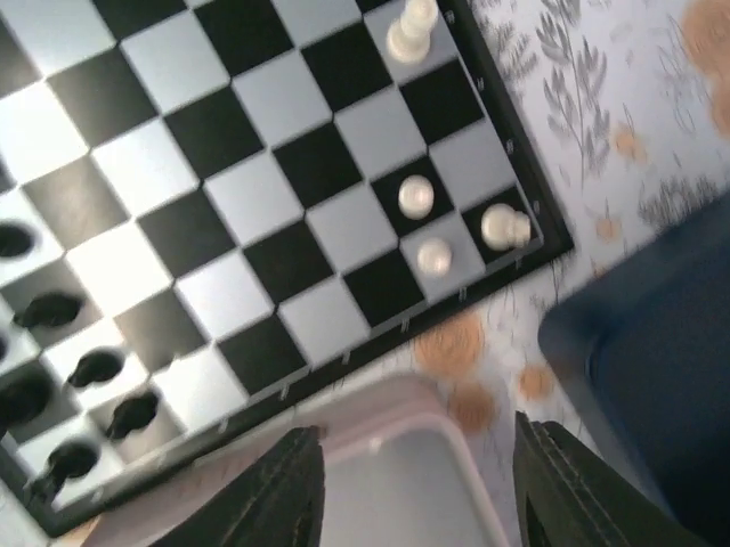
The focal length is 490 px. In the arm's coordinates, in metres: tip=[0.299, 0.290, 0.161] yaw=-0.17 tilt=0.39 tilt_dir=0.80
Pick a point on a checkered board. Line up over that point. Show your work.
Checkered board: pixel (207, 130)
Spot straight below the gripper: (367, 315)
Error right in the picture ≈ -0.065 m
Error up in the picture ≈ 0.082 m
Picture right, in the arm's axes = (cos(yaw), sin(yaw)) = (cos(-0.17), sin(-0.17)) = (0.986, -0.169)
Picture up, in the arm's axes = (-sin(yaw), cos(yaw)) = (0.169, 0.986)
Move = error right × picture right + error up × picture up = -0.065 × (0.986, -0.169) + 0.082 × (0.169, 0.986) = (-0.050, 0.092) m
Target = tip + move = (0.299, 0.290) + (-0.050, 0.092) = (0.249, 0.382) m
Length of the move = √((-0.050)² + 0.092²) = 0.105 m
Already lined up (within 0.02 m)? 0.105 ≥ 0.02, so no
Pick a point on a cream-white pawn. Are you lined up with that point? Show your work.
Cream-white pawn: pixel (408, 33)
Spot straight below the gripper: (367, 315)
Error right in the picture ≈ 0.017 m
Error up in the picture ≈ 0.119 m
Picture right, in the arm's axes = (cos(yaw), sin(yaw)) = (cos(-0.17), sin(-0.17)) = (0.986, -0.169)
Picture up, in the arm's axes = (-sin(yaw), cos(yaw)) = (0.169, 0.986)
Move = error right × picture right + error up × picture up = 0.017 × (0.986, -0.169) + 0.119 × (0.169, 0.986) = (0.037, 0.114) m
Target = tip + move = (0.299, 0.290) + (0.037, 0.114) = (0.336, 0.404) m
Length of the move = √(0.037² + 0.114²) = 0.120 m
Lined up (within 0.02 m)? 0.120 ≥ 0.02, so no
